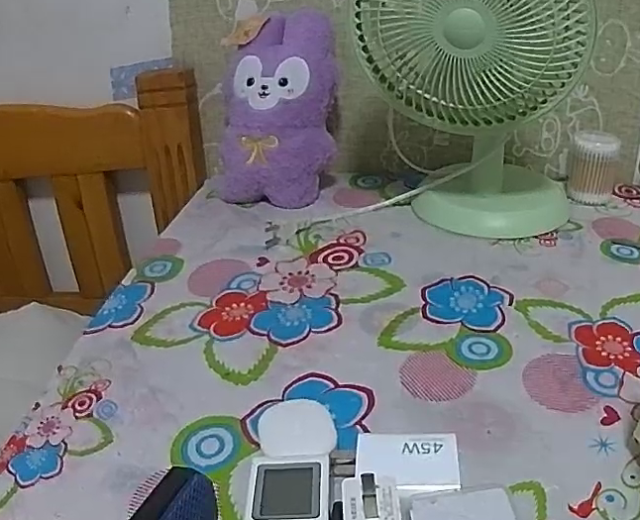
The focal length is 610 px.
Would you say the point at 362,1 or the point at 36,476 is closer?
the point at 36,476

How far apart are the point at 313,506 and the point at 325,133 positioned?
0.46 m

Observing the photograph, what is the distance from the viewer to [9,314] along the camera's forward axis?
653mm

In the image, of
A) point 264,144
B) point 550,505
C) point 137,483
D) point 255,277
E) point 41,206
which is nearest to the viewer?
point 550,505

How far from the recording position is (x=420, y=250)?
57.0 cm

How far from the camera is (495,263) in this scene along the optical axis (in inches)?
21.06

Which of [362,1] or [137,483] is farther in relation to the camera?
[362,1]

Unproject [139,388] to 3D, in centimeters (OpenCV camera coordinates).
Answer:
(-13.3, 8.9, 42.0)

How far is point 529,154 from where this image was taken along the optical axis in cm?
71.4

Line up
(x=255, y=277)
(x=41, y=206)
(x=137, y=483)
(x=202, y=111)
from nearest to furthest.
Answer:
(x=137, y=483)
(x=255, y=277)
(x=202, y=111)
(x=41, y=206)

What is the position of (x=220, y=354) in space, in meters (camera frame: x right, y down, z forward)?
(-0.076, 0.069, 0.449)

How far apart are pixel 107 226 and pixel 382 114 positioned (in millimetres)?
406

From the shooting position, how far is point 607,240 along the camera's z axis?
1.854ft

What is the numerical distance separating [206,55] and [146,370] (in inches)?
17.24

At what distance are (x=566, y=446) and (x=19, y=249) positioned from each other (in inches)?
32.62

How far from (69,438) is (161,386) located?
7.8cm

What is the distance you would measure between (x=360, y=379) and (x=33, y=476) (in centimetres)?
23.4

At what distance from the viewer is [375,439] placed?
32.5 centimetres

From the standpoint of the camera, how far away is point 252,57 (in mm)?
660

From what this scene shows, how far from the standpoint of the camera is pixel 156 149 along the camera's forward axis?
2.434 ft

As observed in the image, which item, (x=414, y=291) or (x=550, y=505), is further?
(x=414, y=291)

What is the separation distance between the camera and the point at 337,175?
754mm

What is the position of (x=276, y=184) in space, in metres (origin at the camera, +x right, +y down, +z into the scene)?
(-0.049, -0.082, 0.665)
